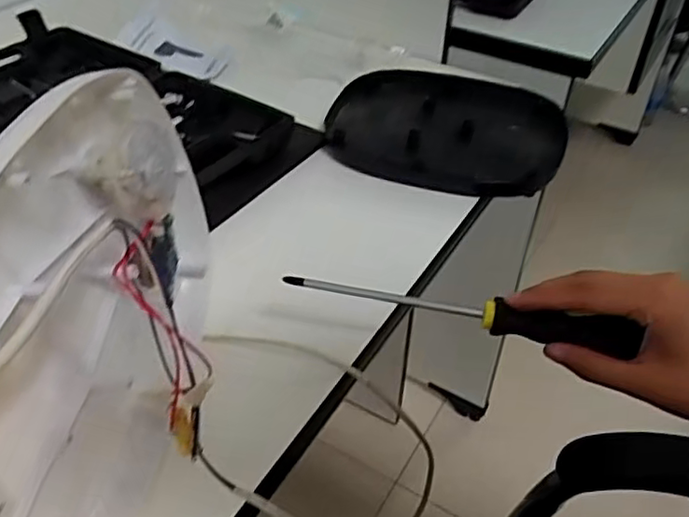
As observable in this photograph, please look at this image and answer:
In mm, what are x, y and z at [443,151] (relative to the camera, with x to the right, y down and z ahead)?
(92, -98, 596)

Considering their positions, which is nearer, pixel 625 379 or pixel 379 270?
pixel 625 379

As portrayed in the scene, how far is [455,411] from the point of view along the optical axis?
125.6 centimetres

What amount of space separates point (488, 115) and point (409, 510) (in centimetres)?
73.1

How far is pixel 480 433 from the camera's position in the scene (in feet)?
4.047

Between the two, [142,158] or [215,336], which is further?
[215,336]

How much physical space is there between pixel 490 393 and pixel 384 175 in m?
0.746

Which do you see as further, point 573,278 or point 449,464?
point 449,464

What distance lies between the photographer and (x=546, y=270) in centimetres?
199.9

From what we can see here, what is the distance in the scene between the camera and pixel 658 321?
341 mm

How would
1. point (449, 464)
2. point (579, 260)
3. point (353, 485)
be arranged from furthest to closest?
point (579, 260) > point (449, 464) > point (353, 485)

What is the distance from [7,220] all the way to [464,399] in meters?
1.074

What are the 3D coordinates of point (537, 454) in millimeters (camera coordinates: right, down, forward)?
(361, 368, 1212)

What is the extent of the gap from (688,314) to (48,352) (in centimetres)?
33.2

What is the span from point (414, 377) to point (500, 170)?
0.740 m

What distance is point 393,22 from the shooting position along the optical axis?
81.0 centimetres

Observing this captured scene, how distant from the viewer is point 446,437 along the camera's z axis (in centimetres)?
123.5

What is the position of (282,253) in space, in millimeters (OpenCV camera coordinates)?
(-51, -4, 533)

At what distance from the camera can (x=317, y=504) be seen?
3.520 feet

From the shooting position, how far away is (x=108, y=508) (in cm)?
33.8

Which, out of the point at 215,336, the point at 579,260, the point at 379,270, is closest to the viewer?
the point at 215,336

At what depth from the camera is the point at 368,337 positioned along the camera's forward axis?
1.440 feet

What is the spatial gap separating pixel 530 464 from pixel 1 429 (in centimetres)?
108.0
